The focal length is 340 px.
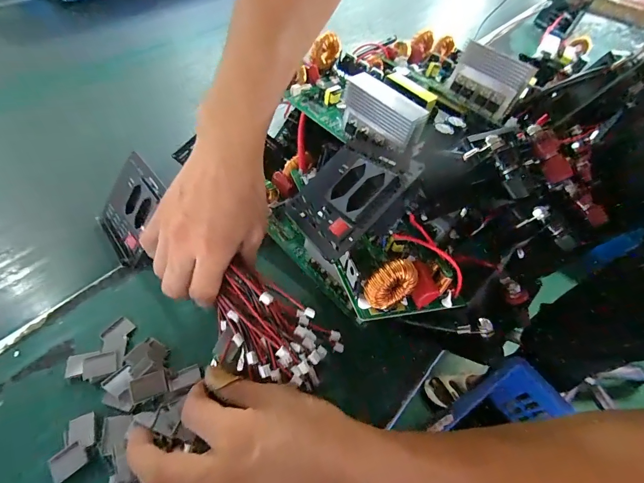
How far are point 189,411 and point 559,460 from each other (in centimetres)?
22.9

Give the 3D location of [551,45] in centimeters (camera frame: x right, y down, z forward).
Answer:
(38.9, -33.3, 57.6)

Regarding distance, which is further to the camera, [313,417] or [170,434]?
[170,434]

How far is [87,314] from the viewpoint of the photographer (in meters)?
0.310

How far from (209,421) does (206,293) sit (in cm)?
8.9

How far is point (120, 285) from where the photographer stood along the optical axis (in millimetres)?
328

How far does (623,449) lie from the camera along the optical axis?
0.637ft

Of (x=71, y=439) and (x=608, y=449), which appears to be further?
(x=71, y=439)

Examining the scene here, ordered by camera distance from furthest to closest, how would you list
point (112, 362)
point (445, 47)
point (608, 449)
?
point (445, 47), point (112, 362), point (608, 449)

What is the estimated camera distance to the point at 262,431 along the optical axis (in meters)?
0.209

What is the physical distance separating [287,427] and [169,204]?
0.600 ft

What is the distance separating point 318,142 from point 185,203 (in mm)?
216

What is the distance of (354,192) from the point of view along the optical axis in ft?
0.803

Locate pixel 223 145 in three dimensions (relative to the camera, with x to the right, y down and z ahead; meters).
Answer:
(-0.073, -0.070, 0.249)

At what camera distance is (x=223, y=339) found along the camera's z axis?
0.917 feet

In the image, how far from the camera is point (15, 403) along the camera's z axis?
265 millimetres

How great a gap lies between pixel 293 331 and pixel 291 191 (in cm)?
16.6

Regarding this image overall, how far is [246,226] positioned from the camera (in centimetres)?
25.9

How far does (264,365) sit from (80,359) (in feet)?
0.515

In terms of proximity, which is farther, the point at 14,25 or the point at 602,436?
the point at 14,25

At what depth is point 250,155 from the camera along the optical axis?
0.253 m

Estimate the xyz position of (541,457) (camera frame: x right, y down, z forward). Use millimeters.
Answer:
(129, 127, 200)

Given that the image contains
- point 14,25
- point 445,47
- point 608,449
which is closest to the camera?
point 608,449
